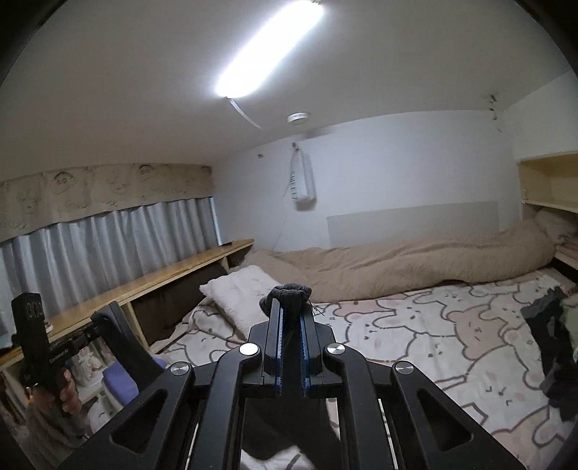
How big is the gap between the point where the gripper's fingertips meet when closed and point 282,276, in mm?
1098

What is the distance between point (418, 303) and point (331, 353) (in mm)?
1019

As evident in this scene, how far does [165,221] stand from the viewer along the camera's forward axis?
122.5 centimetres

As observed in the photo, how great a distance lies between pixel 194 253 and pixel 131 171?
2.287ft

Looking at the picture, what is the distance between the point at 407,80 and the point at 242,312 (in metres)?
1.22

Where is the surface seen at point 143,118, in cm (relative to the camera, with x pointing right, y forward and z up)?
(-54.6, 58.9, 48.2)

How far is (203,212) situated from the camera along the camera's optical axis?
155.5cm

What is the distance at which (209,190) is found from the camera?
5.189 ft

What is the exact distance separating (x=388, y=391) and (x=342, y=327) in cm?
88.7

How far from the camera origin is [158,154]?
100.5 cm

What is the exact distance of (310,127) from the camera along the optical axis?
1200 millimetres

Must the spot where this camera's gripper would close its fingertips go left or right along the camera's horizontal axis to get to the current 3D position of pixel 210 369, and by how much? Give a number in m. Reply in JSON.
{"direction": "left", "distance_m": 0.031}

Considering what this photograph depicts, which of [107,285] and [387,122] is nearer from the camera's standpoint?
[107,285]

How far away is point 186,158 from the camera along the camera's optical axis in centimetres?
124.8

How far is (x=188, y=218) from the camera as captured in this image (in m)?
1.41

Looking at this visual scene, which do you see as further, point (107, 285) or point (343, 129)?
point (343, 129)

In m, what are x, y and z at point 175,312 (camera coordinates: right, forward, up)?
(-0.557, 0.941, -0.307)

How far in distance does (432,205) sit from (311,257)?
2.626 ft

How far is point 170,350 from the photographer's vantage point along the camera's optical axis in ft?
2.65

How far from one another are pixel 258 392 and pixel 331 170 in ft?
4.45

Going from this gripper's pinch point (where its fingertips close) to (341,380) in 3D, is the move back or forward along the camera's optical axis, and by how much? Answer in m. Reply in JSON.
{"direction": "back", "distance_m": 0.064}

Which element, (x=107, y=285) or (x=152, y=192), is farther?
(x=152, y=192)

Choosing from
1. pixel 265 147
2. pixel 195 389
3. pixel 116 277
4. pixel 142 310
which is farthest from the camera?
pixel 265 147

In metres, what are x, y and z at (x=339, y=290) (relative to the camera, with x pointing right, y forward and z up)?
(0.246, 1.102, -0.210)

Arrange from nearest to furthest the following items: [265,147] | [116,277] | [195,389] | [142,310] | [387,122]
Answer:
[195,389]
[142,310]
[116,277]
[387,122]
[265,147]

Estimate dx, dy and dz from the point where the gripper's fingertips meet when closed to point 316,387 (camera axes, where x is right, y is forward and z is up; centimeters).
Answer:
(0.8, -6.4, -1.0)

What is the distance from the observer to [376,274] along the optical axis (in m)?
1.04
